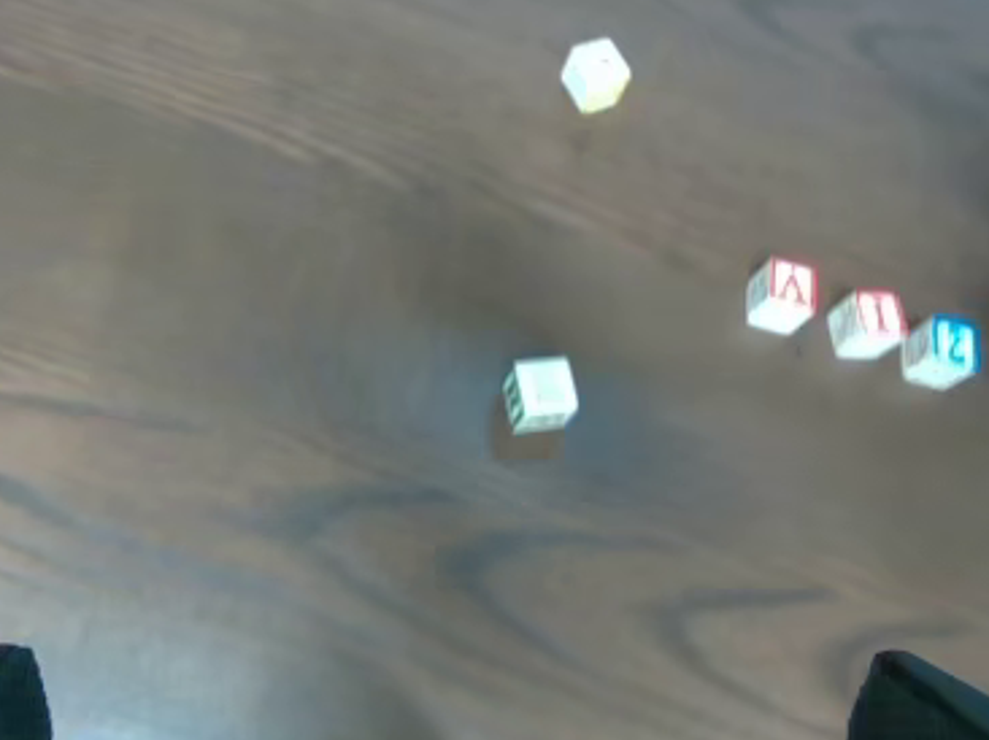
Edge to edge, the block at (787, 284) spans 3.8 cm.
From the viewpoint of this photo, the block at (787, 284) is 51.9 cm away.
